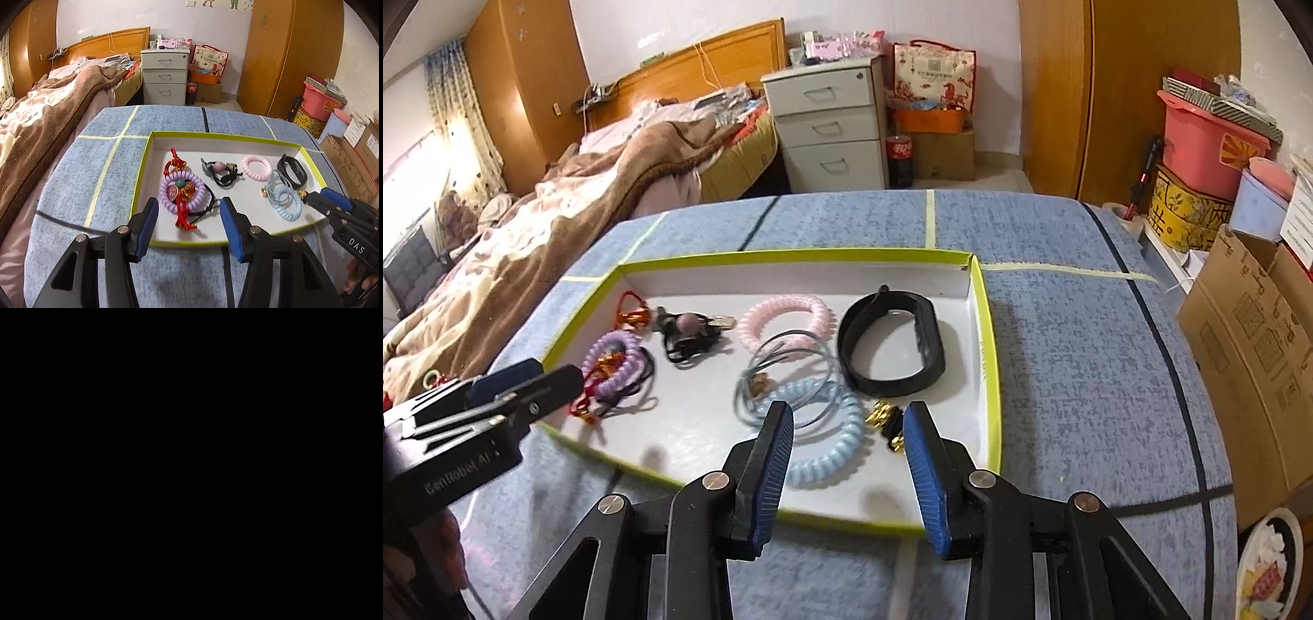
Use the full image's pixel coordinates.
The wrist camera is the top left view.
1. Which object, the shallow white tray at (x=142, y=162) or the point at (x=234, y=80), has more distance to the camera?
The point at (x=234, y=80).
2. What depth would a depth sensor at the camera report for the red tassel charm at (x=182, y=209), in millimetres?
Around 145mm.
3. distance from the red tassel charm at (x=182, y=209) to the point at (x=225, y=174), in millimetres?
Around 84mm.
4. How much distance separates the camera from the point at (x=314, y=171), in millimetres?
Around 190mm.
5. I'd like to know the distance between the shallow white tray at (x=142, y=162) and the point at (x=119, y=225). I need it in millimetres.
Around 76mm.
6. Between the point at (x=225, y=174) and the point at (x=118, y=60), how much farther out is the latter, in millimetres?
Around 870mm.
7. Can you tell how far the point at (x=314, y=158) is from the camera, in millimetres?
Around 257mm.
8. which of the point at (x=308, y=179) and the point at (x=119, y=225) does the camera see from farther away
The point at (x=308, y=179).
